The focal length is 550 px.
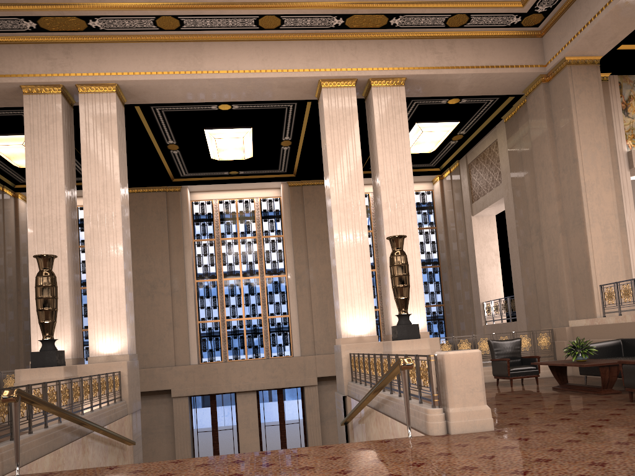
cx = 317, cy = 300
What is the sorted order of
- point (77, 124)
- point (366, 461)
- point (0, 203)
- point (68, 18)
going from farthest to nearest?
point (0, 203)
point (77, 124)
point (68, 18)
point (366, 461)

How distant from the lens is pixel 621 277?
420 inches

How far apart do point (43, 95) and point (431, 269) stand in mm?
12592

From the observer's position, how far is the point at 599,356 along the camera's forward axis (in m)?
9.10

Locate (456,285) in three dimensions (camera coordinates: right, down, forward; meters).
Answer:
(4.50, -0.50, 17.73)

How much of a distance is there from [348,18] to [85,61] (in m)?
5.13

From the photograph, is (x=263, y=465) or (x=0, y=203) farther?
(x=0, y=203)

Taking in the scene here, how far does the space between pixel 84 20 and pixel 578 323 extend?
10992 millimetres

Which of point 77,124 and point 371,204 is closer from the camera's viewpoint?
point 77,124

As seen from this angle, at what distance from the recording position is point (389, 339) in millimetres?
11134

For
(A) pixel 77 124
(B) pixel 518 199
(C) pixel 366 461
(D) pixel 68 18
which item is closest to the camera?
(C) pixel 366 461

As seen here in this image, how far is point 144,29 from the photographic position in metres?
10.4

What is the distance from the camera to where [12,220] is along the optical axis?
54.3 ft

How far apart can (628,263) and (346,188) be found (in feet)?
20.2

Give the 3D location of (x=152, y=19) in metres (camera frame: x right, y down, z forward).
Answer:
(-3.06, -5.22, 10.14)

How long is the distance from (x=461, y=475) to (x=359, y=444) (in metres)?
1.59

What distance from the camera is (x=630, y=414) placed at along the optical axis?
5.71 metres

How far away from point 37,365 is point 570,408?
25.4 feet

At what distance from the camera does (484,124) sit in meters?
14.5

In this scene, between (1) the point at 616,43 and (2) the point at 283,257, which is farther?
(2) the point at 283,257

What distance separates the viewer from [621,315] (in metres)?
9.84

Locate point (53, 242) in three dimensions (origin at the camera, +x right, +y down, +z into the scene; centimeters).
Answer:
(-498, -109, 1028)

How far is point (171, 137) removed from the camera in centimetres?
1382
